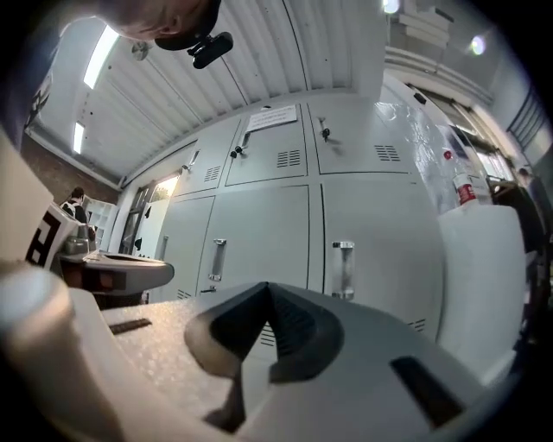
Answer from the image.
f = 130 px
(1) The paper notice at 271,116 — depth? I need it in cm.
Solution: About 46.7 centimetres.
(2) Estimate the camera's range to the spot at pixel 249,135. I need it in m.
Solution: About 0.465 metres.
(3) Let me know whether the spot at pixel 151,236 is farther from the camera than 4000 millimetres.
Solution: No.
